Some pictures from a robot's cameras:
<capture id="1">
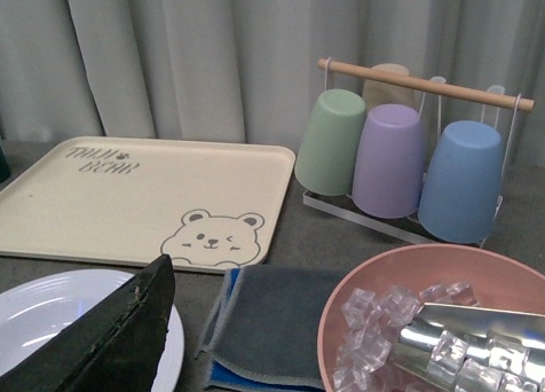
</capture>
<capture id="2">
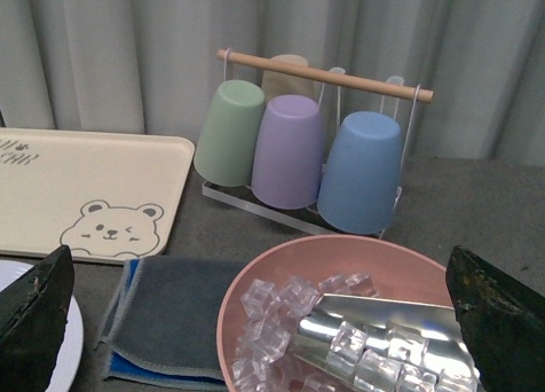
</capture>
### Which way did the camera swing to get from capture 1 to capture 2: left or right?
right

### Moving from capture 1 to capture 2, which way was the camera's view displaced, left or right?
right

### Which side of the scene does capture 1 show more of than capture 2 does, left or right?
left

